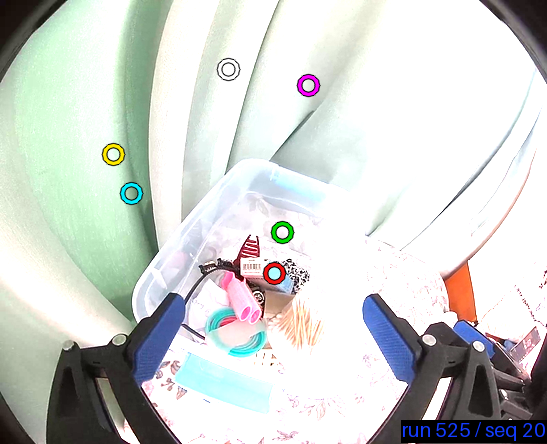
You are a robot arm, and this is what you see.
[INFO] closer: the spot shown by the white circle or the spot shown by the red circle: the spot shown by the white circle
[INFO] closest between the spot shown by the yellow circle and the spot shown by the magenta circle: the spot shown by the yellow circle
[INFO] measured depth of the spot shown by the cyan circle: 10.0 inches
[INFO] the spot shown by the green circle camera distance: 16.0 inches
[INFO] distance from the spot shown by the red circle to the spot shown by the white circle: 10.5 inches
